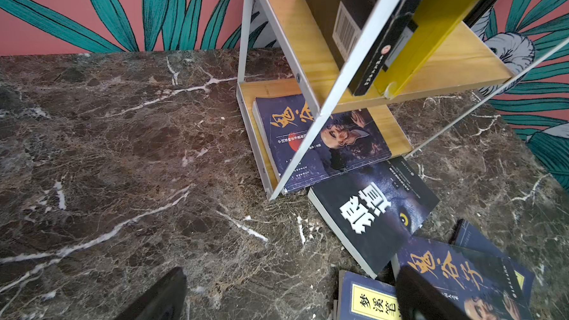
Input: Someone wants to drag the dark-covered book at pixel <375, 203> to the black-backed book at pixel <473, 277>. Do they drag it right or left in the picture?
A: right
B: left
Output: A
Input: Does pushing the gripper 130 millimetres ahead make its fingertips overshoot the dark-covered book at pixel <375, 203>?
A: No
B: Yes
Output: A
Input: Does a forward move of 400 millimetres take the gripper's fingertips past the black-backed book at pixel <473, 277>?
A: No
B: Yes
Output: B
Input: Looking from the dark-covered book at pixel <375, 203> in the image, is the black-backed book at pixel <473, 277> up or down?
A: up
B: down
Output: B
